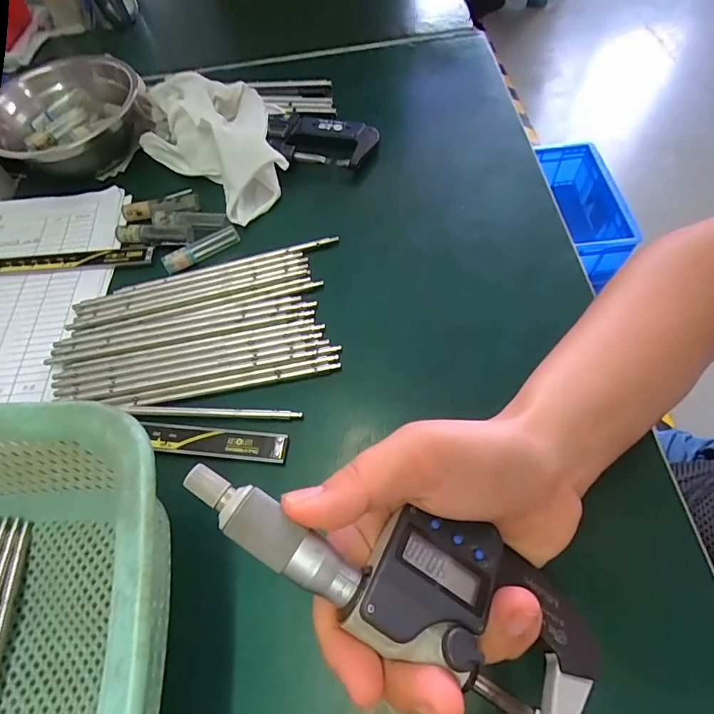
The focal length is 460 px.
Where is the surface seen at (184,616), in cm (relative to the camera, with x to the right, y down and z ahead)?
(-8.2, 12.3, 21.7)

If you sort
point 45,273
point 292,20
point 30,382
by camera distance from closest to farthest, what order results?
point 30,382
point 45,273
point 292,20

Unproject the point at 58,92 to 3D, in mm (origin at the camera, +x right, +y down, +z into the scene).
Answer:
(-241, -214, 371)

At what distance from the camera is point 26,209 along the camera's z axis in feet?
1.19

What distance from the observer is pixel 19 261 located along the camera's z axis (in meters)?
0.34

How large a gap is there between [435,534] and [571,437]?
0.221ft

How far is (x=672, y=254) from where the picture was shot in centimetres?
25.1

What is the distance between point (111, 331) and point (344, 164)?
20.8 cm

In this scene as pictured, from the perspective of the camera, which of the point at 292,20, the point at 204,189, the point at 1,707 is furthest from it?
the point at 292,20

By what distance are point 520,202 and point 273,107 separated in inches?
8.75

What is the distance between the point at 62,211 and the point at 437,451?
359 millimetres

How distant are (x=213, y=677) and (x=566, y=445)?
0.19m

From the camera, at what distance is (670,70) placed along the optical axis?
6.729 feet

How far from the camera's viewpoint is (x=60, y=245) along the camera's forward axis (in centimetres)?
34.6

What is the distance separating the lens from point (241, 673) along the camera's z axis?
0.21m

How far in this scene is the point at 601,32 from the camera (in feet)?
5.22

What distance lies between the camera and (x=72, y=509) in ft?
0.80

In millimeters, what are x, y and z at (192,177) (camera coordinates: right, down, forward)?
(-132, -144, 367)

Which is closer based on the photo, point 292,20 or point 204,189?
point 204,189

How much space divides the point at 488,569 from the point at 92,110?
0.45 meters

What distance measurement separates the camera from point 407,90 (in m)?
0.42

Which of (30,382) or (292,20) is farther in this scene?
(292,20)

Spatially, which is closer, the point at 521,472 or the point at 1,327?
the point at 521,472
